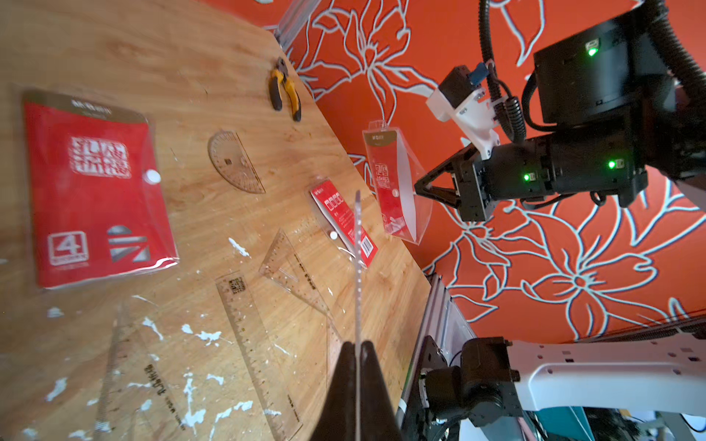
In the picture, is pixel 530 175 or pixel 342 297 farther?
pixel 342 297

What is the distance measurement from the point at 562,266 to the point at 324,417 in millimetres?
681

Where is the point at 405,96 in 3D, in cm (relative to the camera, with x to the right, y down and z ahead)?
(11.5, -26.2, 59.3)

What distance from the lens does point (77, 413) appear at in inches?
6.07

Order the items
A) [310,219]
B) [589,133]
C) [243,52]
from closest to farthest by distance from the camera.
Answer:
[589,133] → [310,219] → [243,52]

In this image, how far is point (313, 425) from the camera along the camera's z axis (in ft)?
0.83

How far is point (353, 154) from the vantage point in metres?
0.69

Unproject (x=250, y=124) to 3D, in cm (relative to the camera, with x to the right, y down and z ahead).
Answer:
(-17.0, -13.4, 39.5)

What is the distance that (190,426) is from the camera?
0.19 meters

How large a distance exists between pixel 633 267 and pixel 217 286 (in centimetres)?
74.6

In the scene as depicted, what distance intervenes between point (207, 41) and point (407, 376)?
61.0 centimetres

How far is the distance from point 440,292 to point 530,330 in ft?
0.78

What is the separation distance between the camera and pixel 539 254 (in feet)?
1.85

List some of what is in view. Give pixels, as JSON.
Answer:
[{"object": "clear plastic ruler", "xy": [358, 248]}]

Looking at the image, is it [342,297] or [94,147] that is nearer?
[94,147]

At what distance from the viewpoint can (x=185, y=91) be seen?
1.079 feet

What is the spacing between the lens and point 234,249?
28.0 centimetres

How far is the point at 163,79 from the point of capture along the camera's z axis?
31.2cm
